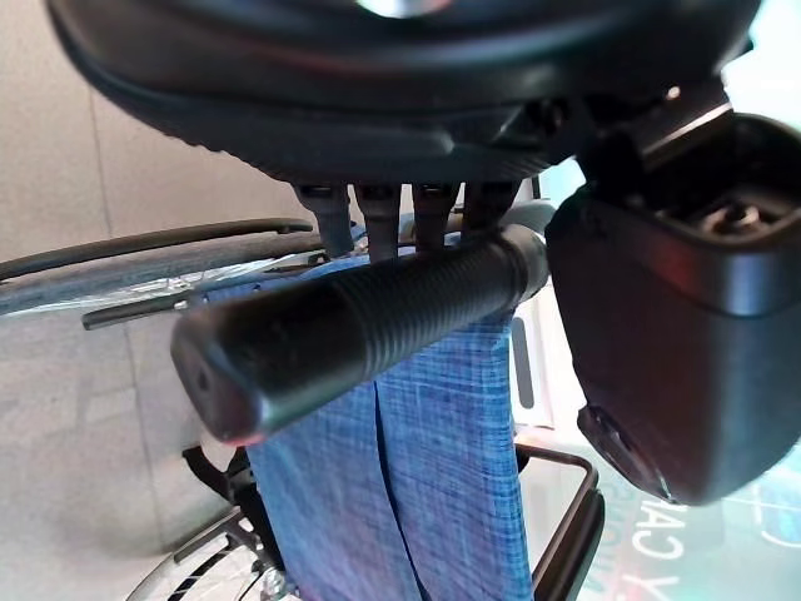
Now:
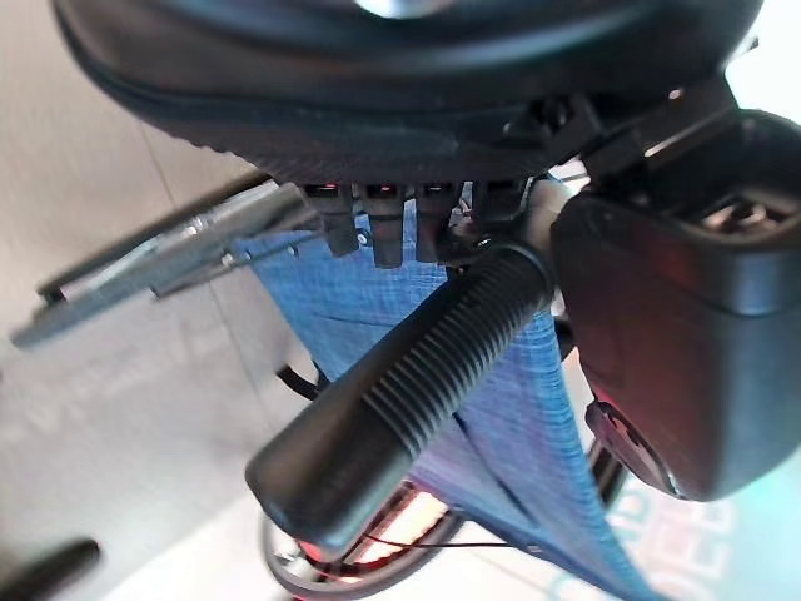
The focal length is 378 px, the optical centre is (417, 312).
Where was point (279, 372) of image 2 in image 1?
[186, 451]
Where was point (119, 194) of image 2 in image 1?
[56, 232]
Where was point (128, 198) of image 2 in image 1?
[64, 238]
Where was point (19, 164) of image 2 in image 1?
out of view
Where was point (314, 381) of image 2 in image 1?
[225, 469]
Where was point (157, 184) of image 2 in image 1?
[102, 230]
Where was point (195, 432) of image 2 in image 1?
[59, 517]
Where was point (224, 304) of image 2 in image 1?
[140, 366]
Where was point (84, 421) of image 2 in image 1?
out of view
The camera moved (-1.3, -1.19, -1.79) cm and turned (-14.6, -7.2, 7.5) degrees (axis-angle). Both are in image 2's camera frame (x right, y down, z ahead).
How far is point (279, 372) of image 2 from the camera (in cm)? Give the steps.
Same point in image 1: (186, 451)
Lens distortion: small
Without the rotation = (186, 451) rotated by (14.6, 7.2, -7.5) degrees = (270, 366)
Disparity in x = 270 - 279 = -9 px, too small to triangulate
Estimated depth ≈ 84.4 cm
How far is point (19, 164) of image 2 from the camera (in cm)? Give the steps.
Same point in image 1: out of view, so can't triangulate
Estimated depth ≈ 53.5 cm
